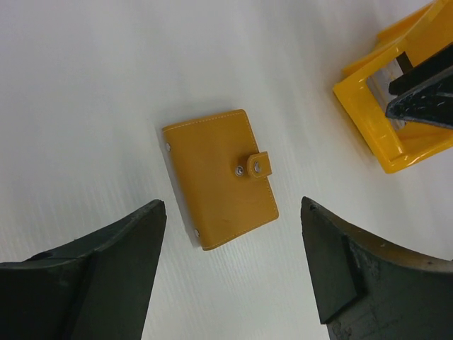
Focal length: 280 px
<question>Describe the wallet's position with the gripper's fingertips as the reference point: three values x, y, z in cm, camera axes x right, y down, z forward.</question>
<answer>-0.7, -1.9, 8.1</answer>
